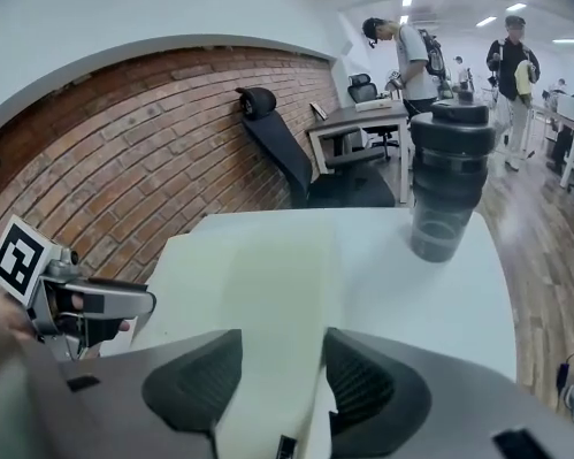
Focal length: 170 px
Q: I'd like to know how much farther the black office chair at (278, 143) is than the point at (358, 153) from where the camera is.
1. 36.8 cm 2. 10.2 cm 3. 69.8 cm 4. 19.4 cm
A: 4
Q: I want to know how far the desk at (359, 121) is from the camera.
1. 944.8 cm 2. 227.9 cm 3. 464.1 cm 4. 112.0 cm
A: 4
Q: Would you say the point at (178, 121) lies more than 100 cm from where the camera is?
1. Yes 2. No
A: 2
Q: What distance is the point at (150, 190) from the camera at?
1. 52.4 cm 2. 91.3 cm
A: 1
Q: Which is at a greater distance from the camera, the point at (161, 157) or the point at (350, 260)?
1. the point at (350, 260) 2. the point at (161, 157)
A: 2
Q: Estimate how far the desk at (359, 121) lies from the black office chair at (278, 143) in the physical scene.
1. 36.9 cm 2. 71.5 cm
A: 2
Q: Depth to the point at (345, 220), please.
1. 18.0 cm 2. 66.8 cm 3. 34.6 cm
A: 3
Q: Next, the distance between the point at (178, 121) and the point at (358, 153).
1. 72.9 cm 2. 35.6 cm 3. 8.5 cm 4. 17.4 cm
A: 1
